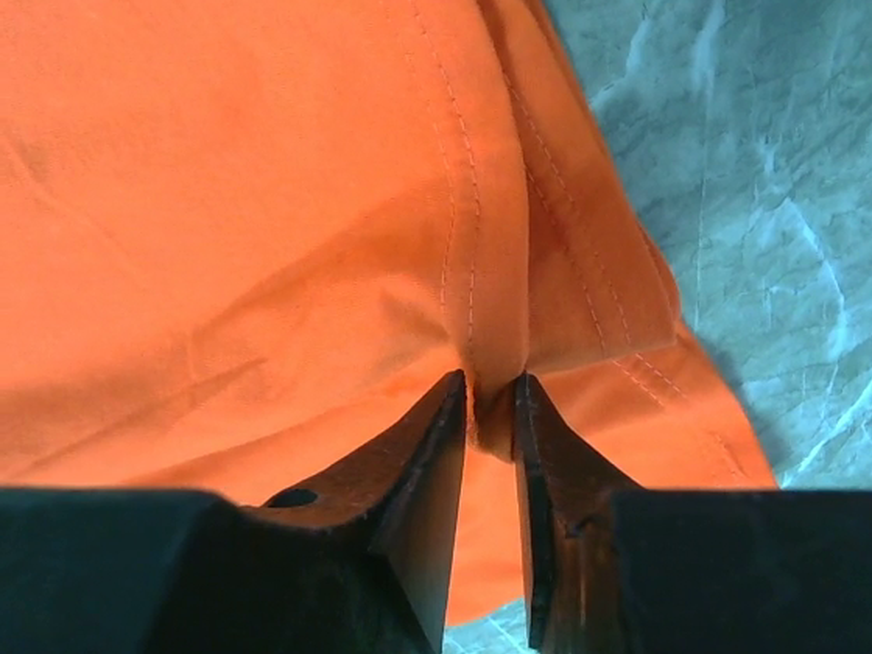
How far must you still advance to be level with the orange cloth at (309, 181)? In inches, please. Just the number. 1.3
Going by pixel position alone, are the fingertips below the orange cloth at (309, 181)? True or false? true
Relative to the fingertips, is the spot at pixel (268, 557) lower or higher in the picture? lower
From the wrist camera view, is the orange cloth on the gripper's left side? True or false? true
